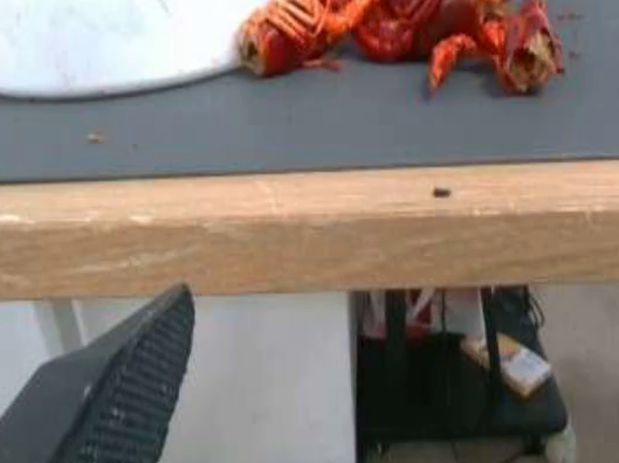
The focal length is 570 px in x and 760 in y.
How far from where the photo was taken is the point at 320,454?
112.0 cm

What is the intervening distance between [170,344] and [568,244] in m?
0.13

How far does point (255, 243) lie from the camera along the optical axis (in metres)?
0.19

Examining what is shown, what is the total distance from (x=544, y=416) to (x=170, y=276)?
3.558 feet

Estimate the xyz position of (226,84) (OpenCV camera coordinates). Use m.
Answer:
(-0.043, -0.058, 0.308)

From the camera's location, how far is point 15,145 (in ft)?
0.84

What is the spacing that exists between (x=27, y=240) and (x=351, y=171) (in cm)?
11.1

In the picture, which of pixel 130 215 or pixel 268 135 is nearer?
pixel 130 215

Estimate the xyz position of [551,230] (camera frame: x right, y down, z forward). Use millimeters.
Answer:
(78, 0, 176)

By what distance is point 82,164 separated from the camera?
0.763ft

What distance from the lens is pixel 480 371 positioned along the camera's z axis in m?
1.23

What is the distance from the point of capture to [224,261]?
0.634 feet

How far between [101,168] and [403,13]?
6.79 inches

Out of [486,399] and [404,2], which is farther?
[486,399]

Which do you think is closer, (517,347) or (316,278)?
(316,278)

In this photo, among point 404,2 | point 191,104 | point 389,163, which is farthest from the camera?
point 404,2

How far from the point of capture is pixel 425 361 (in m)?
1.27

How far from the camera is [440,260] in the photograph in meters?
0.18

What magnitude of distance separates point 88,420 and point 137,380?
1.4 cm

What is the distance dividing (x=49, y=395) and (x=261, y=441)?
1.07 metres

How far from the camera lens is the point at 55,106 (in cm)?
29.7

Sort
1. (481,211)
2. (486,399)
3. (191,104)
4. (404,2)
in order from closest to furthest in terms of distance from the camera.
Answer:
(481,211) → (191,104) → (404,2) → (486,399)

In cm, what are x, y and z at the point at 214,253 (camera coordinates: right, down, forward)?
(-3.0, 0.5, 19.3)
